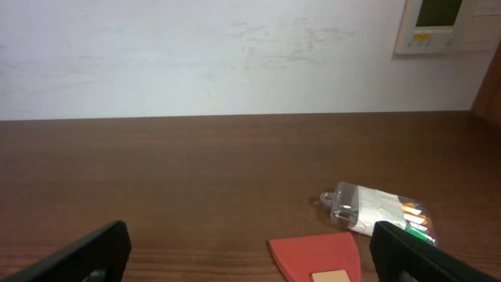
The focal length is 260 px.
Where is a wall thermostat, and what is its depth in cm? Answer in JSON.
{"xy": [446, 23], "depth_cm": 52.5}
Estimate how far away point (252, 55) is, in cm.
56.8
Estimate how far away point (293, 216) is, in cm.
33.4
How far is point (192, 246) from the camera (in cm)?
29.5
